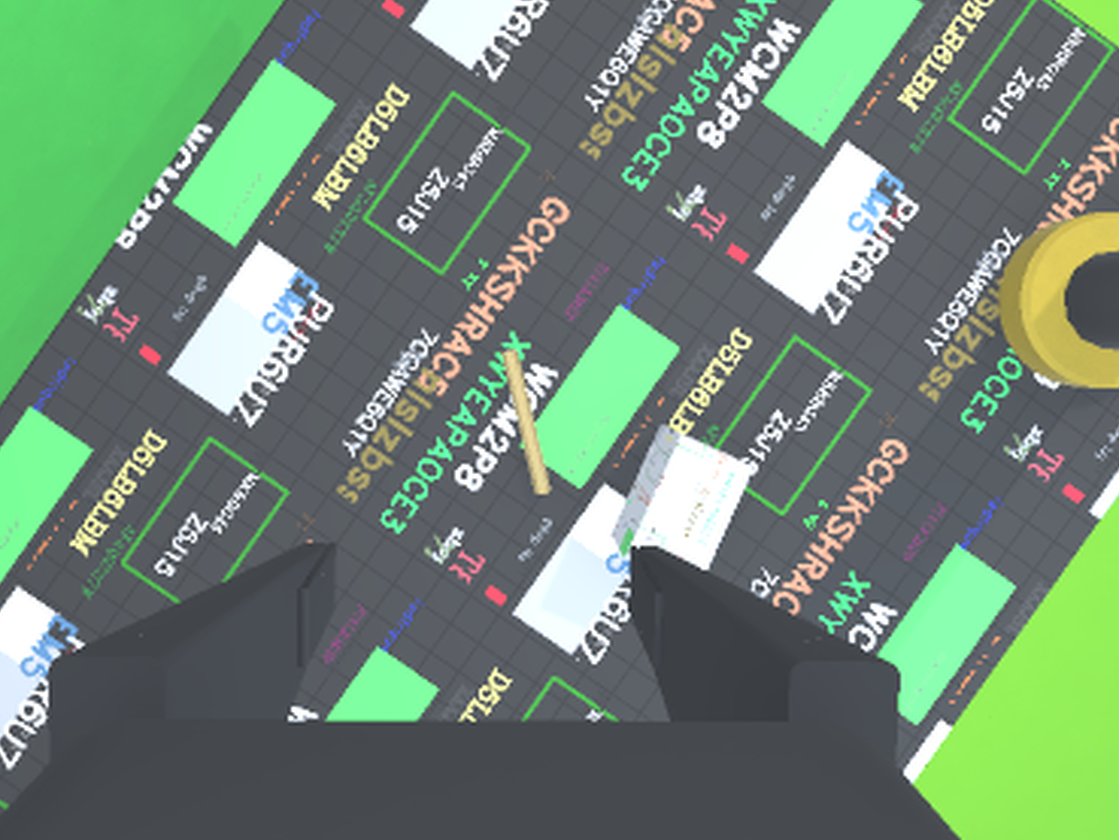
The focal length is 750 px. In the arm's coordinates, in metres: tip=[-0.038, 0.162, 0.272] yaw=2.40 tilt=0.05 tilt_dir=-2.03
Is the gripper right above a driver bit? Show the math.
Driver bit: at (526, 423)
Spot straight below the gripper: (492, 437)
Error right in the image ≈ 0.018 m
Error up in the image ≈ 0.008 m
Image right, in the arm's axes = (cos(yaw), sin(yaw)) = (cos(2.40), sin(2.40)) = (-0.737, 0.675)
Image up, in the arm's axes = (-sin(yaw), cos(yaw)) = (-0.675, -0.737)
Move = error right × image right + error up × image up = 0.018 × (-0.737, 0.675) + 0.008 × (-0.675, -0.737) = (-0.019, 0.006) m
Target = tip + move = (-0.038, 0.162) + (-0.019, 0.006) = (-0.057, 0.168) m
Distance to move = √((-0.019)² + 0.006²) = 0.01992 m
Lined up (within 0.02 m)? 0.01992 < 0.02, so yes
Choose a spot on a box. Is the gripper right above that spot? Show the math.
Box: at (680, 498)
Spot straight below the gripper: (492, 437)
Error right in the image ≈ 0.089 m
Error up in the image ≈ -0.022 m
Image right, in the arm's axes = (cos(yaw), sin(yaw)) = (cos(2.40), sin(2.40)) = (-0.737, 0.675)
Image up, in the arm's axes = (-sin(yaw), cos(yaw)) = (-0.675, -0.737)
Move = error right × image right + error up × image up = 0.089 × (-0.737, 0.675) + (-0.022) × (-0.675, -0.737) = (-0.051, 0.076) m
Target = tip + move = (-0.038, 0.162) + (-0.051, 0.076) = (-0.089, 0.238) m
Distance to move = √((-0.051)² + 0.076²) = 0.092 m
Lined up (within 0.02 m)? 0.092 ≥ 0.02, so no
